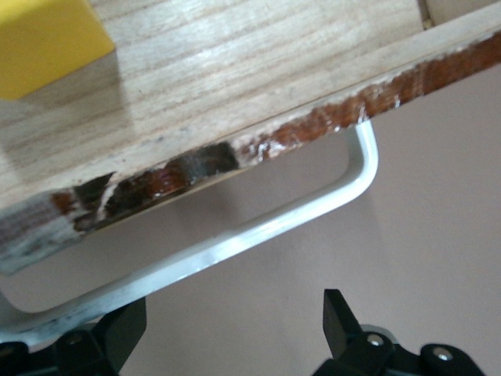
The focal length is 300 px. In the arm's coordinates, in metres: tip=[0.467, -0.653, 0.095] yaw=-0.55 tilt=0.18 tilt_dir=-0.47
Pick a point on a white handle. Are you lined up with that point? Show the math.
White handle: at (30, 328)
Where the gripper would land: (219, 254)
Error right in the picture: about -0.086 m
Error up in the picture: about 0.010 m, after correcting for the viewing angle (in raw pixels, the point is below the landing spot)
Picture right, in the arm's axes = (cos(yaw), sin(yaw)) = (cos(-0.55), sin(-0.55)) = (0.853, -0.523)
Picture up, in the arm's axes = (-sin(yaw), cos(yaw)) = (0.523, 0.853)
Move = error right * picture right + error up * picture up = -0.086 * (0.853, -0.523) + 0.010 * (0.523, 0.853) = (-0.068, 0.054) m
Target = tip + move = (0.467, -0.653) + (-0.068, 0.054) = (0.399, -0.599) m
Distance to move = sqrt((-0.068)^2 + 0.054^2) = 0.087 m
Lined up (within 0.02 m)? 0.087 >= 0.02, so no
